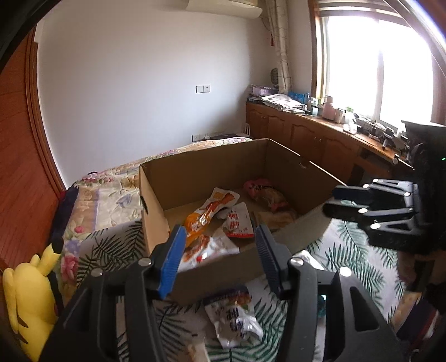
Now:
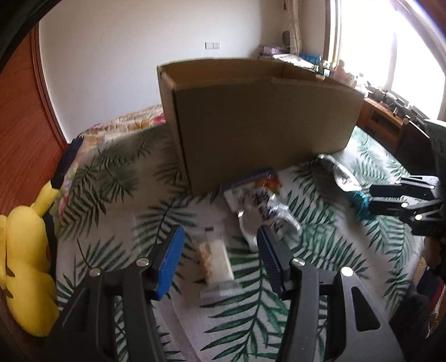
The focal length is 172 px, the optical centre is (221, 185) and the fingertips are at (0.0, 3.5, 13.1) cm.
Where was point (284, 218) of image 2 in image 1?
[248, 330]
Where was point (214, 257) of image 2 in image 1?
[198, 355]
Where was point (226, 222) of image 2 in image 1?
[206, 328]
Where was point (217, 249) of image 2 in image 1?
[200, 350]
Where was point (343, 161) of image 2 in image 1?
[318, 252]
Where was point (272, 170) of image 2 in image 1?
[244, 287]
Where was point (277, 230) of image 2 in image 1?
[243, 336]
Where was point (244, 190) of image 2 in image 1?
[220, 305]
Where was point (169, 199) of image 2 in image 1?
[163, 308]
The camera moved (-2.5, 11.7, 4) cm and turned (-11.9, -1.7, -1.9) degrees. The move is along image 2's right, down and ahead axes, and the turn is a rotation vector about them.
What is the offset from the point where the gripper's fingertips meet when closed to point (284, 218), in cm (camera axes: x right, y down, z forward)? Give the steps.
In image 1: (248, 330)
Lens distortion: too large to triangulate
Depth ≈ 15.1 cm
Right of the camera ≈ 5.9 cm
Down from the camera ≈ 3.1 cm
From the fingertips = (right, down, depth) − fingertips = (5.9, 3.1, 15.1) − (0.0, 3.5, 13.1) = (5.9, -0.4, 2.0) cm
If I closed now, would that point be between the fingertips? no
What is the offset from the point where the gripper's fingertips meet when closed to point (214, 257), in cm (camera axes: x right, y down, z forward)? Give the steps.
In image 1: (198, 355)
Lens distortion: too large to triangulate
Depth ≈ 13.1 cm
Right of the camera ≈ -0.6 cm
Down from the camera ≈ 5.9 cm
From the fingertips = (right, down, depth) − fingertips = (-0.6, 5.9, 13.1) − (0.0, 3.5, 13.1) = (-0.6, 2.4, 0.0) cm
If I closed now, would that point be between the fingertips? no
